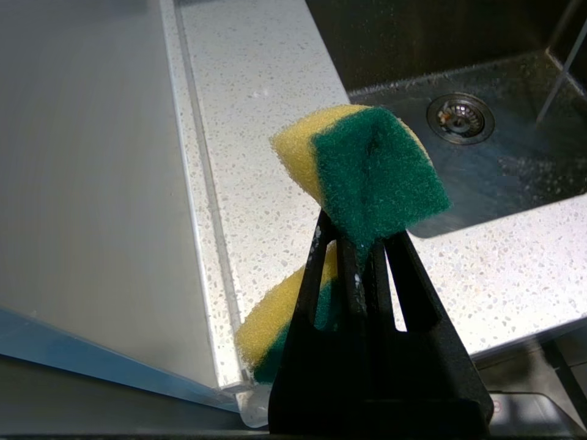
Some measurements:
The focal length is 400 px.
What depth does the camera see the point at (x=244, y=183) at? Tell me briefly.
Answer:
From where the picture was taken, the point at (x=244, y=183) is about 0.369 metres away.
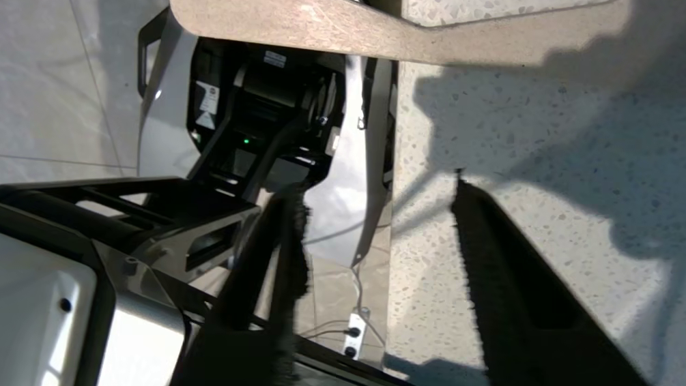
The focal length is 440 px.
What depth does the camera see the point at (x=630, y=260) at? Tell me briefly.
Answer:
From where the picture was taken, the point at (x=630, y=260) is about 0.230 metres away.
